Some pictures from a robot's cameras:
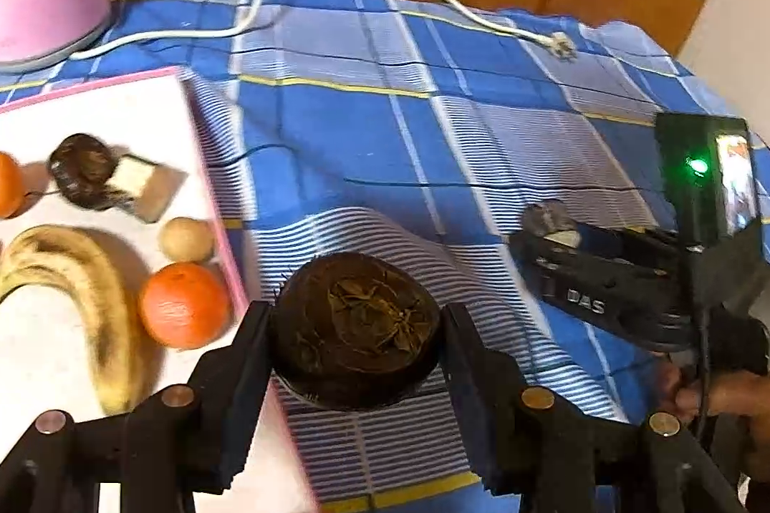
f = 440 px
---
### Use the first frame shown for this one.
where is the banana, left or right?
left

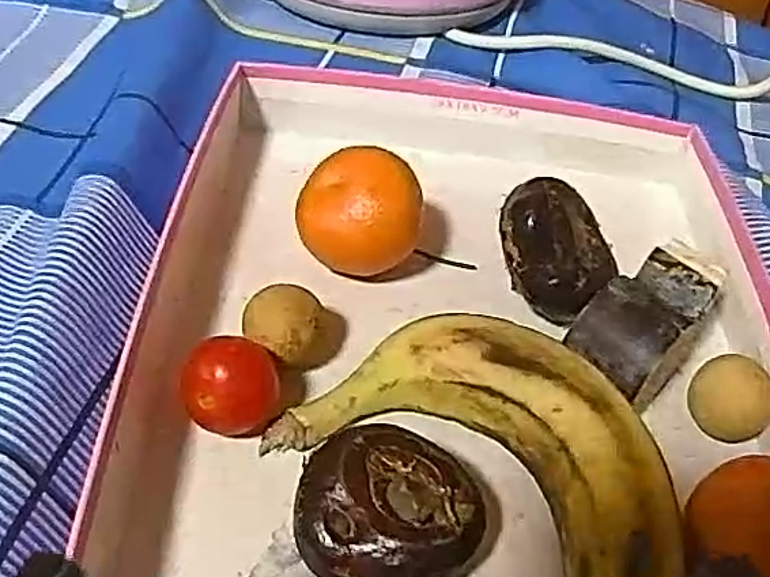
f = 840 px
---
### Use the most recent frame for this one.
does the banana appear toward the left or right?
right

